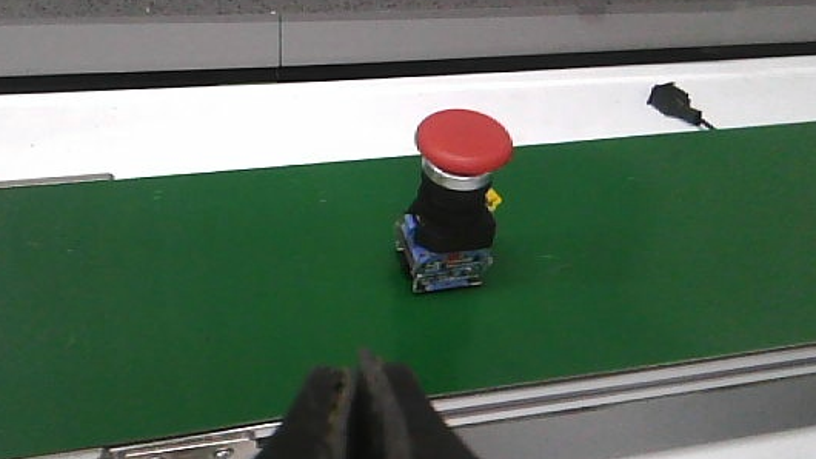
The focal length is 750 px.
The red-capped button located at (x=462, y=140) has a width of 1.4 inches.
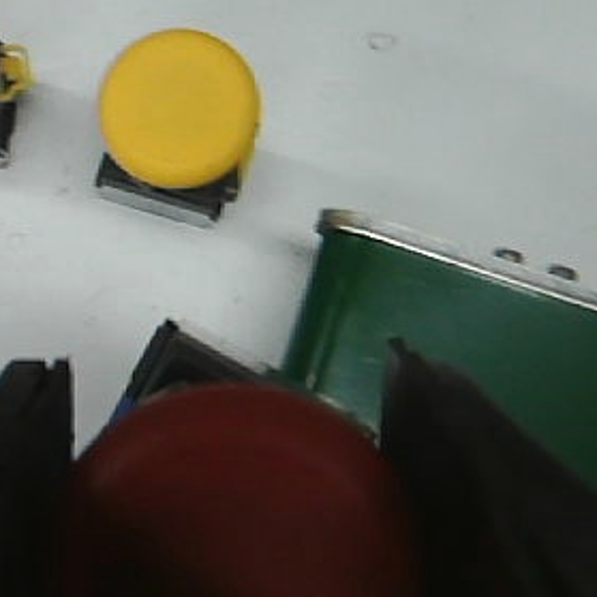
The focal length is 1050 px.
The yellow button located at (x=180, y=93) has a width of 1.5 inches.
